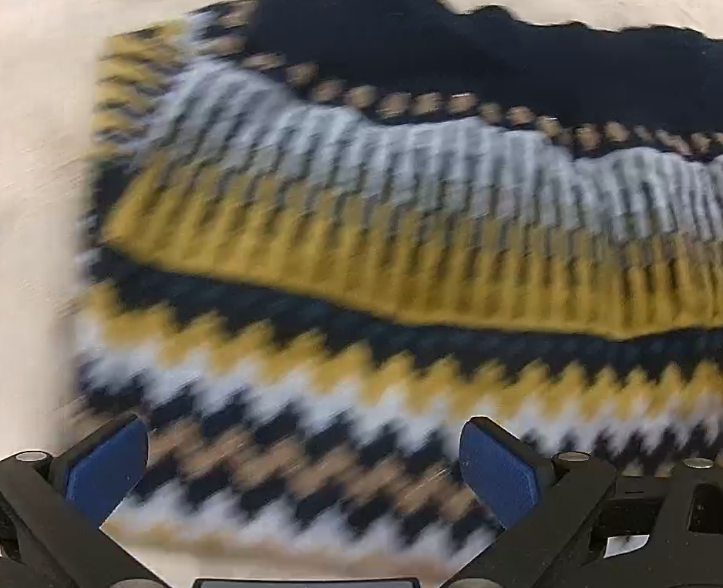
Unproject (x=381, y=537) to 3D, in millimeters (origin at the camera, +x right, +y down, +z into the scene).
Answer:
(8, 86, 192)

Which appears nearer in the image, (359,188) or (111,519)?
(111,519)

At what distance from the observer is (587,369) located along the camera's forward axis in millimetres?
224

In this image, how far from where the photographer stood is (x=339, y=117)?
0.244 m

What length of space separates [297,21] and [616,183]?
171 mm

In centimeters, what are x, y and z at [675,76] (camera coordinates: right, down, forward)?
(18.5, -12.5, 28.4)

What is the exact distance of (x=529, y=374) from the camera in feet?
0.721

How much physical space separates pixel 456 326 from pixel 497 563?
0.511 feet

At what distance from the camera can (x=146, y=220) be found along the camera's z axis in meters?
0.216

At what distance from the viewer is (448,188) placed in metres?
0.239

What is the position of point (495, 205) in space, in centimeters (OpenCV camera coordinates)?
(5.7, -3.7, 24.0)

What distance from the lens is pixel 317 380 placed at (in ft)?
0.684

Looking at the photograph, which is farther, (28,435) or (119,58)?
(119,58)

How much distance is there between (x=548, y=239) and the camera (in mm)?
239

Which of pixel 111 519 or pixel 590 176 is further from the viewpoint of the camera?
pixel 590 176

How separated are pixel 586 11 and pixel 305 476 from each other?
0.297 metres

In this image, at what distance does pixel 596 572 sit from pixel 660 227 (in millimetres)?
226

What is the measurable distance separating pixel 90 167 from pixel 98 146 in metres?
0.011

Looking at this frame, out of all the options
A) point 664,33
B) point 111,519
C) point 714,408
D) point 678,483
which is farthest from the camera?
point 664,33

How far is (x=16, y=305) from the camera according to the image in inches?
7.92

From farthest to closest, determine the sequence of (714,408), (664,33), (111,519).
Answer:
(664,33) → (714,408) → (111,519)

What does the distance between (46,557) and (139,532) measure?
131mm

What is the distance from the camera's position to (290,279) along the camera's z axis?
21.7 centimetres
